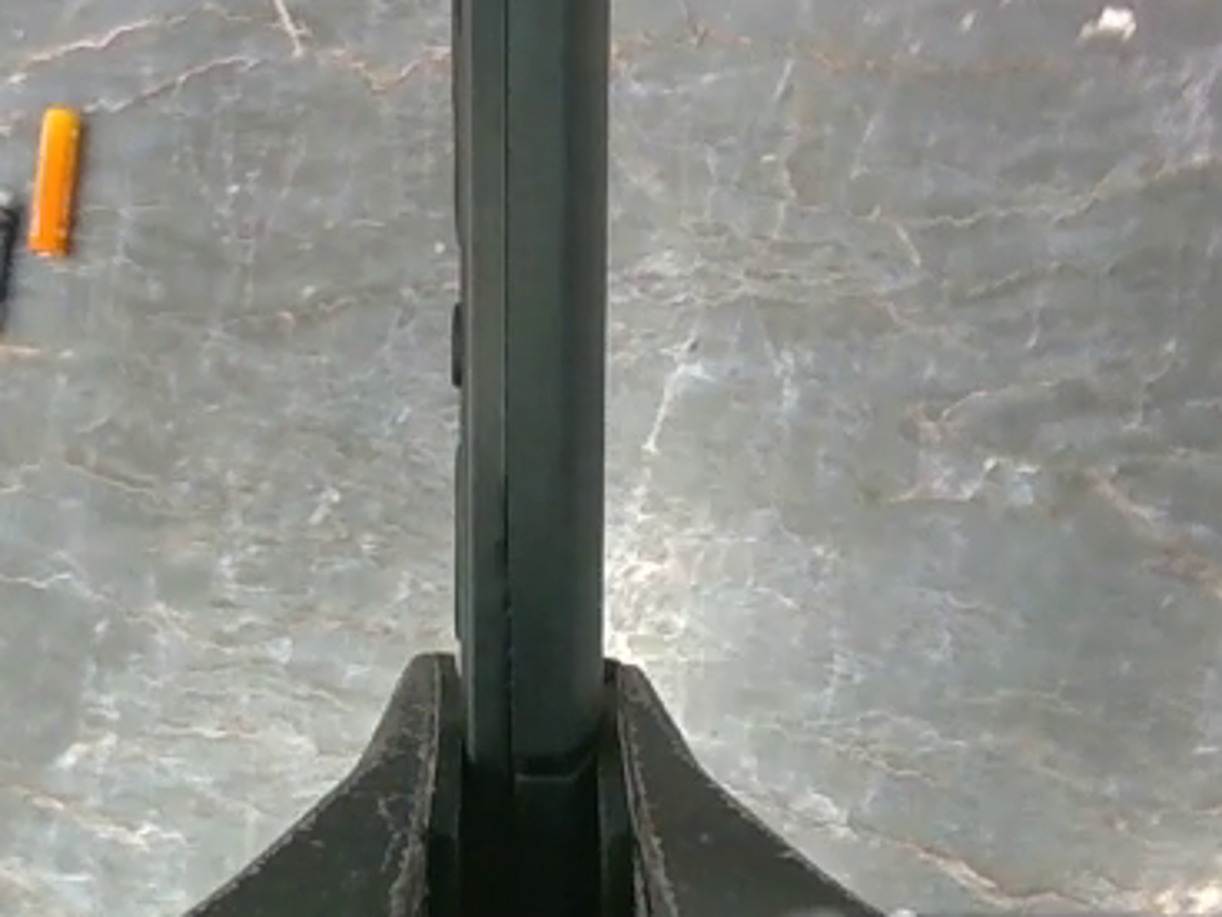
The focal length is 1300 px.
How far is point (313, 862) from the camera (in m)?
0.090
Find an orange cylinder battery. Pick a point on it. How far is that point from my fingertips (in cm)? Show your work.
Where the fingertips would meet: pixel (532, 690), depth ≈ 14.9 cm
Orange cylinder battery: pixel (61, 127), depth ≈ 38.0 cm
Ahead = object depth − fingertip depth = 38.0 − 14.9 = 23.1 cm
Right of the fingertips ≈ -14.2 cm
Down from the fingertips ≈ -13.7 cm
Straight-line distance = √(ahead² + right² + down²) = √(23.1² + (-14.2)² + (-13.7)²) = 30.4 cm
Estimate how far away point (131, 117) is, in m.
0.380
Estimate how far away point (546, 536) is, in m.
0.106
